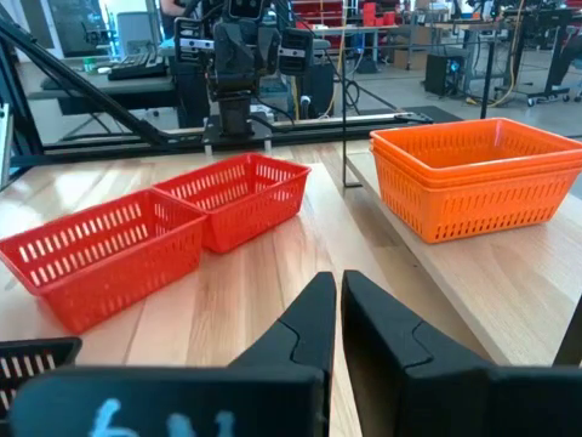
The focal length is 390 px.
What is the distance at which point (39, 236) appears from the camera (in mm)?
383

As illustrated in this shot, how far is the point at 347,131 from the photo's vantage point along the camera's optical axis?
85.1 centimetres

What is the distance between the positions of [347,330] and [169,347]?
0.26 metres

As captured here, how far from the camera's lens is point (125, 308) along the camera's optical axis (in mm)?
356

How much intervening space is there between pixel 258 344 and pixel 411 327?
1.09 inches

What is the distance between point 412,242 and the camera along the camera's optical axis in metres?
0.36

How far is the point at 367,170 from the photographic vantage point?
1.698 ft

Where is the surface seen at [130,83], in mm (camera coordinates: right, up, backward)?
(-506, 426, -1241)

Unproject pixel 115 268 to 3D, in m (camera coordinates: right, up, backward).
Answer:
(-0.145, -0.042, -0.326)

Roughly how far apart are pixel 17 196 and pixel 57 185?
5.8cm

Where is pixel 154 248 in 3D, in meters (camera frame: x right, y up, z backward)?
(-0.120, -0.026, -0.348)

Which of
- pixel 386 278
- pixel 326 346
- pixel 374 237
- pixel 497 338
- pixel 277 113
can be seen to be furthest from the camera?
pixel 277 113

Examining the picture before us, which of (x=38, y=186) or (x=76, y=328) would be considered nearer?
(x=76, y=328)

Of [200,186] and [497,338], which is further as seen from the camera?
[200,186]

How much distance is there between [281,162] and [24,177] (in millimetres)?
492

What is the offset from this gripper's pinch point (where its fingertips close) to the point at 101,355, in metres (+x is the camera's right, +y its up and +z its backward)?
(-0.162, -0.088, -0.200)

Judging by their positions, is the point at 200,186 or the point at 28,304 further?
the point at 200,186

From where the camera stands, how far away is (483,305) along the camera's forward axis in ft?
0.96

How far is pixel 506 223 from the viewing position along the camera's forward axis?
36.8 centimetres

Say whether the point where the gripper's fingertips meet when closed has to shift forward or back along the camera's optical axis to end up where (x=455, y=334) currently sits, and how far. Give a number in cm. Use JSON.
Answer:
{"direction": "forward", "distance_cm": 20.3}

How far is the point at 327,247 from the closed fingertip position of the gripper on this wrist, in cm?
33.4

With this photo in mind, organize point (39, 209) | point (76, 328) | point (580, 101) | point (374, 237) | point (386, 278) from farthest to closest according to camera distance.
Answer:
point (580, 101)
point (39, 209)
point (374, 237)
point (386, 278)
point (76, 328)

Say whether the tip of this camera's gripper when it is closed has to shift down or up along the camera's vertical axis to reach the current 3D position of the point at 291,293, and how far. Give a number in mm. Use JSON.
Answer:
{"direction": "down", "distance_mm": 51}

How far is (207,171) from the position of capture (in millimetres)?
507

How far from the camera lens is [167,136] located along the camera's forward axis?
32.04 inches

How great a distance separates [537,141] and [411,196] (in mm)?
150

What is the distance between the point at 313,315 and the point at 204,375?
0.04m
